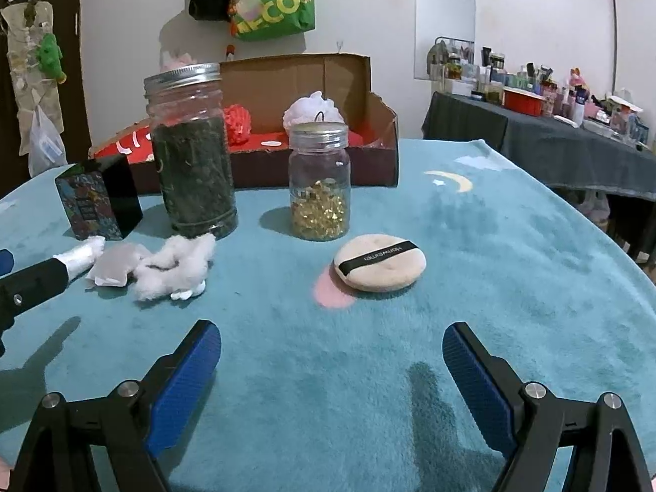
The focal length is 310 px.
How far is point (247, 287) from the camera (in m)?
0.17
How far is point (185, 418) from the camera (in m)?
0.07
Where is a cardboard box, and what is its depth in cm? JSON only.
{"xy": [264, 86], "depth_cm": 47.4}
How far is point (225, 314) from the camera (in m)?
0.16
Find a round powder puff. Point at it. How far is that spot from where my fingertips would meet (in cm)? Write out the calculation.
Where the fingertips would meet: pixel (332, 326), depth ≈ 12.9 cm
Round powder puff: pixel (388, 275), depth ≈ 16.5 cm
Forward = object depth - fingertip depth = 16.5 - 12.9 = 3.6 cm
Right of the fingertips ≈ 3.1 cm
Down from the fingertips ≈ -1.8 cm
Total distance = √(forward² + right² + down²) = √(3.6² + 3.1² + (-1.8)²) = 5.1 cm
